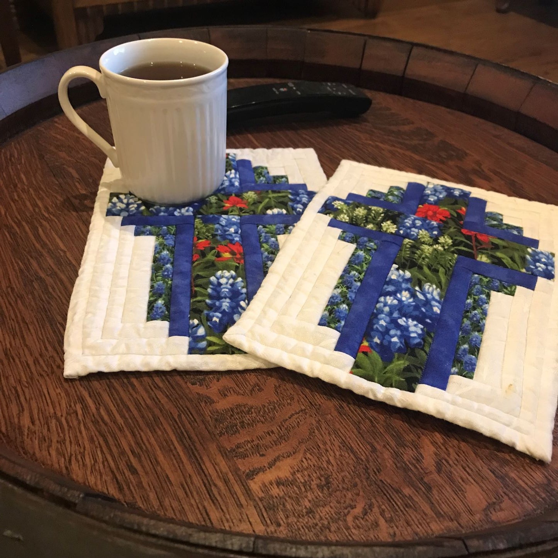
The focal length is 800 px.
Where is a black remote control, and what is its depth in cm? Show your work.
Location: (295, 100)
Endpoints: (227, 102), (368, 98)
Apparent span = sqrt((368 - 227)^2 + (102 - 98)^2) = 141 px
Actual span ≈ 11.9 cm
Depth = focal length * actual span / apparent span = 800 * 11.9 / 141 = 67.5 cm
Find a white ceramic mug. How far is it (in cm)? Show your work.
Location: (160, 119)
Endpoints: (123, 45), (200, 197)
Apparent span = sqrt((200 - 123)^2 + (197 - 45)^2) = 170 px
Actual span ≈ 11.6 cm
Depth = focal length * actual span / apparent span = 800 * 11.6 / 170 = 54.6 cm
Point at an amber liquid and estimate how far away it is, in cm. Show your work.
Location: (165, 71)
Endpoints: (121, 72), (209, 70)
Apparent span = sqrt((209 - 121)^2 + (72 - 70)^2) = 88 px
Actual span ≈ 6.2 cm
Depth = focal length * actual span / apparent span = 800 * 6.2 / 88 = 56.4 cm
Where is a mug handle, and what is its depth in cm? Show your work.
Location: (76, 116)
Endpoints: (70, 68), (115, 166)
Apparent span = sqrt((115 - 70)^2 + (166 - 68)^2) = 108 px
Actual span ≈ 7.7 cm
Depth = focal length * actual span / apparent span = 800 * 7.7 / 108 = 57.0 cm
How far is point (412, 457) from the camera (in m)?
0.436
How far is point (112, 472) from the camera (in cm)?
42.3
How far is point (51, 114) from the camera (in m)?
0.666
